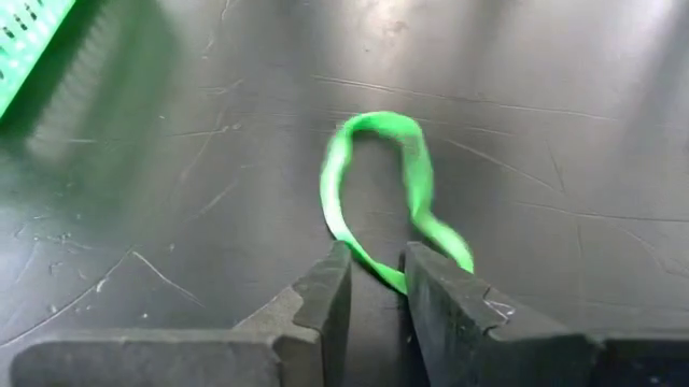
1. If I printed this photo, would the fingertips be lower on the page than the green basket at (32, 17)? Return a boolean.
True.
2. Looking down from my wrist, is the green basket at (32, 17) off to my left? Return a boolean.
True
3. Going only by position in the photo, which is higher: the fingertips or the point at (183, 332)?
In the photo, the fingertips appear higher than the point at (183, 332).
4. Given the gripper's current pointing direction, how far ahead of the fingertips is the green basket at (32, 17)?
The green basket at (32, 17): 4.7 centimetres.
